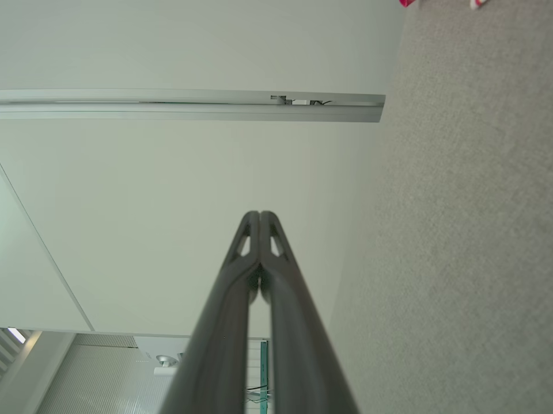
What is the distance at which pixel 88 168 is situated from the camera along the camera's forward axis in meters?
0.730

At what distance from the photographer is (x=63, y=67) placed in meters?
0.582

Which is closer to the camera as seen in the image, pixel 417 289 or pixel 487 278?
pixel 487 278

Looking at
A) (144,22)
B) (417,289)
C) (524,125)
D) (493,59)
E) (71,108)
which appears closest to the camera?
(524,125)

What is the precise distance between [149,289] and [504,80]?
1.123 meters

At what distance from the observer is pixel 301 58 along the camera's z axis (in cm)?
58.5

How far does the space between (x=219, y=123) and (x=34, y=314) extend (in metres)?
1.195

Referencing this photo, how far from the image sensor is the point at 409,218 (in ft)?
0.896

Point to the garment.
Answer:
[407, 3]

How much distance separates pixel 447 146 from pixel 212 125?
55.1cm

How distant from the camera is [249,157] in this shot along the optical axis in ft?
2.349

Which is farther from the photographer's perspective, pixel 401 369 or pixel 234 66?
pixel 234 66

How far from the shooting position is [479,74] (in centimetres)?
18.7

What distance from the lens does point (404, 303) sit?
27.6 cm

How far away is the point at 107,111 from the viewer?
0.647m

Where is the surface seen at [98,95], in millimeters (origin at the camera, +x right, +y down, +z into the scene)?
(-414, -260, 626)

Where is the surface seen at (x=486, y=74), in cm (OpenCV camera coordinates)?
(13.4, -8.5, 18.0)

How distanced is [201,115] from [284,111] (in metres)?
0.195
